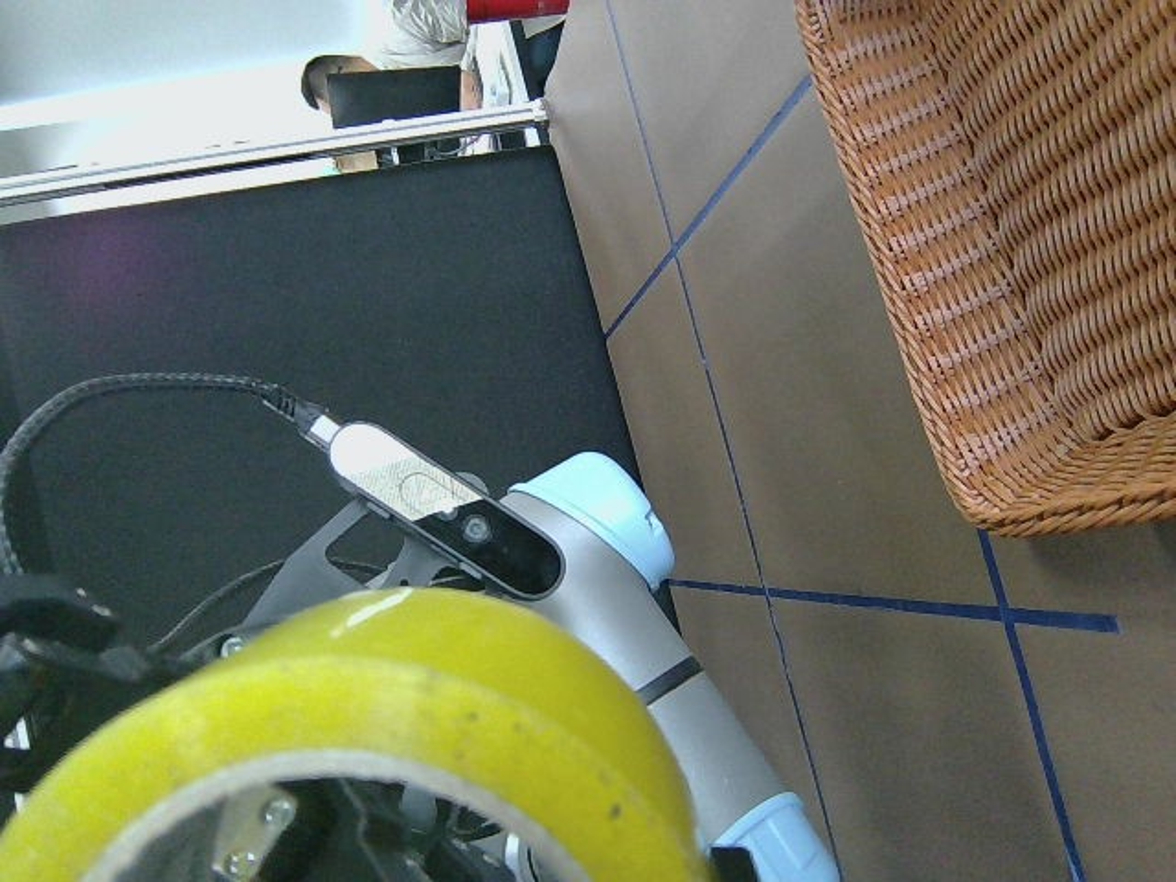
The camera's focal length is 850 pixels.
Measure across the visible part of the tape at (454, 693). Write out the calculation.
Real size ≈ 7.6 cm
Opposite edges: (94, 734), (660, 734)
Size in the image = 660 - 94 = 566 px
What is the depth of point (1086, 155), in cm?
40.0
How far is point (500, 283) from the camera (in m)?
1.38
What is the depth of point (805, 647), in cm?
87.5
